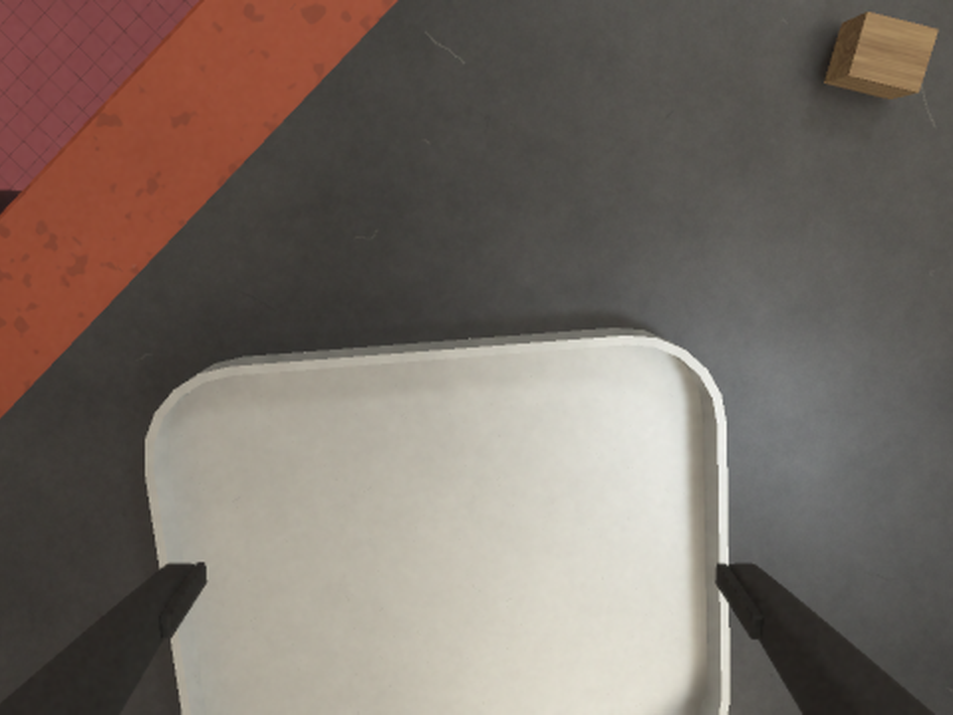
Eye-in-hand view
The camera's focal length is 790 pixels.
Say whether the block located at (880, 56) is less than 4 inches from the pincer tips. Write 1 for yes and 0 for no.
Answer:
0
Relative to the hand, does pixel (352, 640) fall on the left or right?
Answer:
left
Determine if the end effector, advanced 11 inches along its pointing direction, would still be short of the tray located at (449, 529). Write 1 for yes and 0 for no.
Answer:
0
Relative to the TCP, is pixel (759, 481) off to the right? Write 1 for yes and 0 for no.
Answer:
1
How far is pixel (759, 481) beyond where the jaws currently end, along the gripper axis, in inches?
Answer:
5.6
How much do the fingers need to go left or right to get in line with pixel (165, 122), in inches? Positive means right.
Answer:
-4.1
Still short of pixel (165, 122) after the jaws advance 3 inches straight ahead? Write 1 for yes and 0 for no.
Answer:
1
